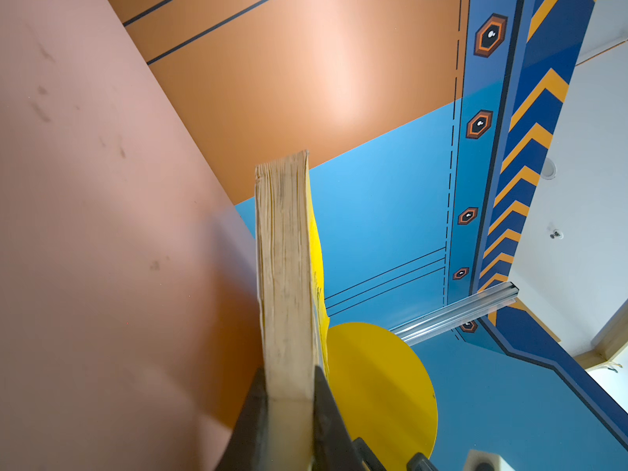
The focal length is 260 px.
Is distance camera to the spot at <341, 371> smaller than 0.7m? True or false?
true

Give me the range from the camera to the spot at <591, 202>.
1684mm

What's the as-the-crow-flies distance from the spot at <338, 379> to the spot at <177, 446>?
370mm

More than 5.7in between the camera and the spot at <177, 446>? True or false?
false

